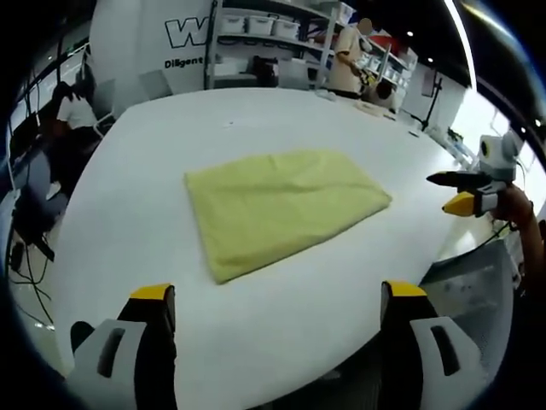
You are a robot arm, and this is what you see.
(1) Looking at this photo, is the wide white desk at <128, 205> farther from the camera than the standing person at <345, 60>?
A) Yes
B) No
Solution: B) No
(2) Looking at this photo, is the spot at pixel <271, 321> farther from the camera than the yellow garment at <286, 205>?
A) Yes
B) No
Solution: B) No
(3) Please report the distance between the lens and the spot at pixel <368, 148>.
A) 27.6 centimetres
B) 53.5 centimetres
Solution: B) 53.5 centimetres
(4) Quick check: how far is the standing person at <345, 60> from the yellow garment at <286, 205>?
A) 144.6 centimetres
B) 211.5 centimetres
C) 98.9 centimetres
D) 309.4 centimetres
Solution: A) 144.6 centimetres
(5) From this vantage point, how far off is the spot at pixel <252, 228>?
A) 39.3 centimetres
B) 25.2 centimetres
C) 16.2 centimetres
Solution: B) 25.2 centimetres
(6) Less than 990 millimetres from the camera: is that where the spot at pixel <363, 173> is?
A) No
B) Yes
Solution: B) Yes
